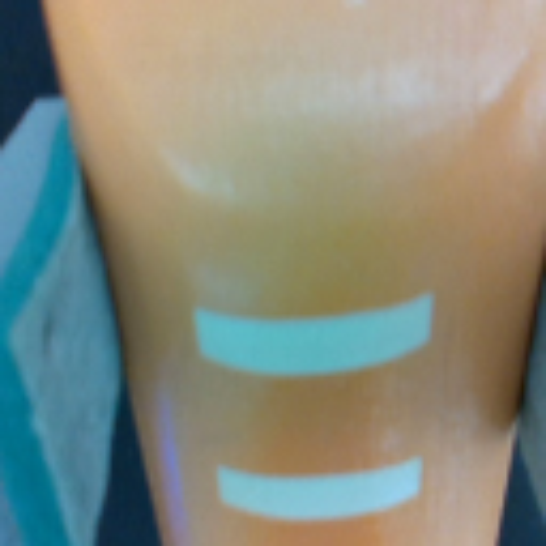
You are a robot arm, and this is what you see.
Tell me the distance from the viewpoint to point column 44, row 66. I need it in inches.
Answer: It's roughly 6.8 inches from the lens.
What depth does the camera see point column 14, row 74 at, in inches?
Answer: 6.8 inches from the camera.
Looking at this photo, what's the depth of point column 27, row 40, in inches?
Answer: About 6.7 inches.
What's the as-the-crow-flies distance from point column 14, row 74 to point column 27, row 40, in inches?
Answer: Approximately 0.4 inches.
